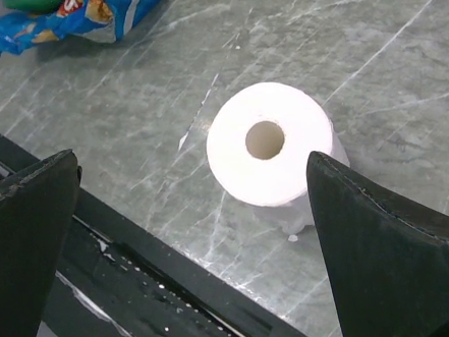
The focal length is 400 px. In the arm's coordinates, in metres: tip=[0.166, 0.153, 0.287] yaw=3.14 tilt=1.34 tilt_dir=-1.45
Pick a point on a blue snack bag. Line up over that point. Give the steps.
Blue snack bag: at (119, 1)
Where the gripper would land: (337, 243)
Error right in the picture ≈ -0.234 m
Error up in the picture ≈ 0.319 m
Picture right, in the arm's axes = (cos(yaw), sin(yaw)) = (cos(3.14), sin(3.14)) = (-1.000, 0.002)
Picture up, in the arm's axes = (-sin(yaw), cos(yaw)) = (-0.002, -1.000)
Move = error right × picture right + error up × picture up = -0.234 × (-1.000, 0.002) + 0.319 × (-0.002, -1.000) = (0.233, -0.319) m
New position = tip + move = (0.166, 0.153) + (0.233, -0.319) = (0.399, -0.166) m
Length of the move = √(0.233² + (-0.319)²) = 0.395 m
Already lined up (within 0.02 m)? 0.395 ≥ 0.02, so no
